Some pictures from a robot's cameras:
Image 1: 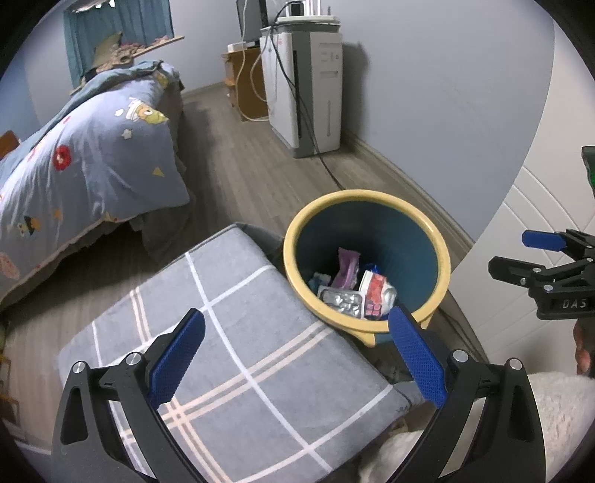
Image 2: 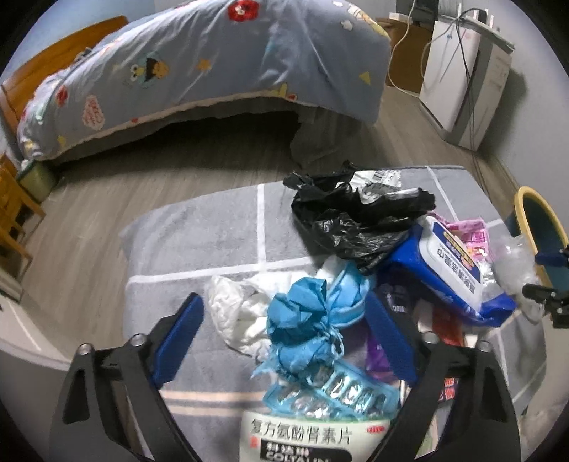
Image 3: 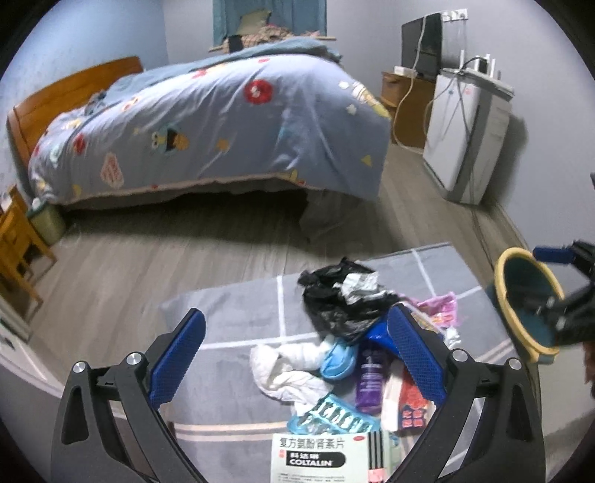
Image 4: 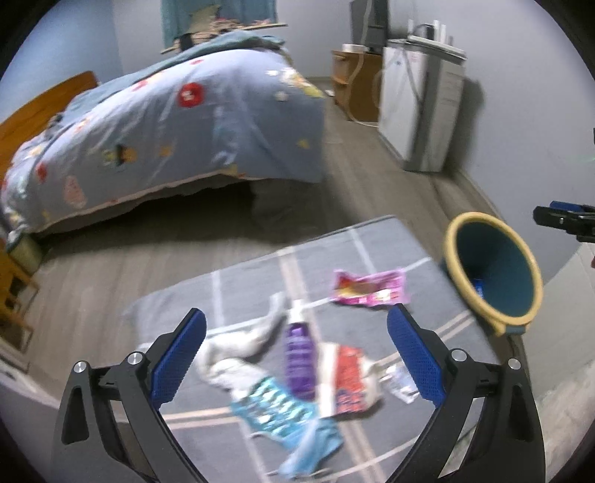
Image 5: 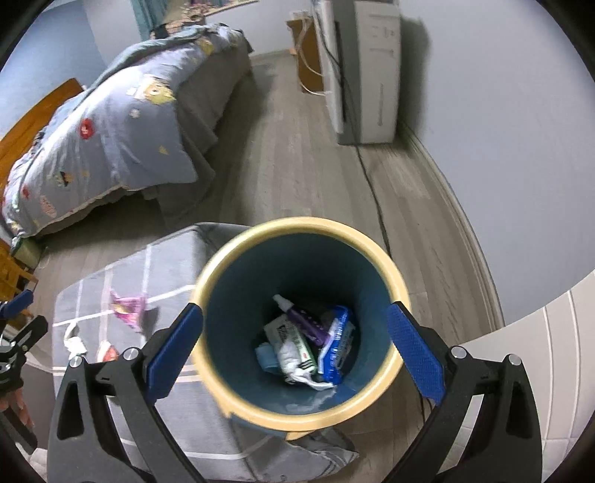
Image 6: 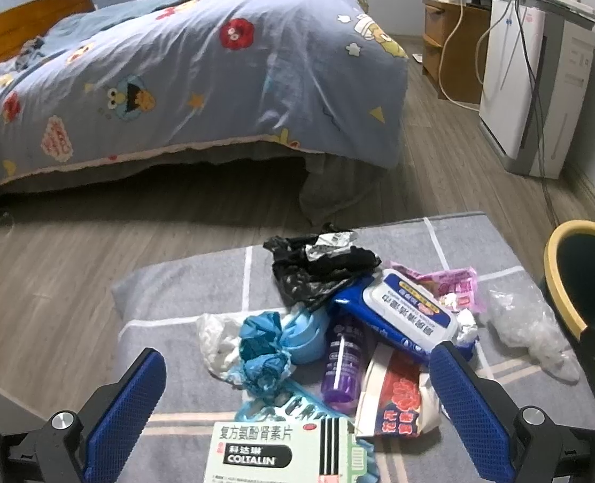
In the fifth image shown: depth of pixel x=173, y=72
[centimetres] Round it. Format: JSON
{"value_cm": 49}
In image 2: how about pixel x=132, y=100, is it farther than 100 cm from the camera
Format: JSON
{"value": false}
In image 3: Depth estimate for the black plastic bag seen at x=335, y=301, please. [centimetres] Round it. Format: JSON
{"value_cm": 27}
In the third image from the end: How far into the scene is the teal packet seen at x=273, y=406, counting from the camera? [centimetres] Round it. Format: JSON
{"value_cm": 23}
